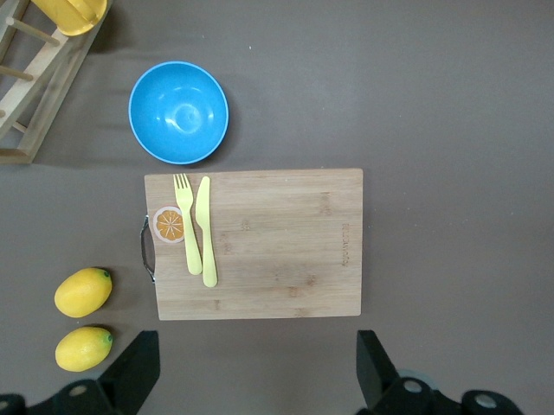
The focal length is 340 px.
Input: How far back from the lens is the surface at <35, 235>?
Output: 0.535 metres
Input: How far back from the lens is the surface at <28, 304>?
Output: 0.555 metres
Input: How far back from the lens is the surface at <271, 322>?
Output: 0.557 metres
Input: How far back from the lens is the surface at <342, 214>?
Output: 0.513 metres
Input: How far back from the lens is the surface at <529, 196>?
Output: 0.521 metres
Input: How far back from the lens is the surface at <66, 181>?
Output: 0.521 metres
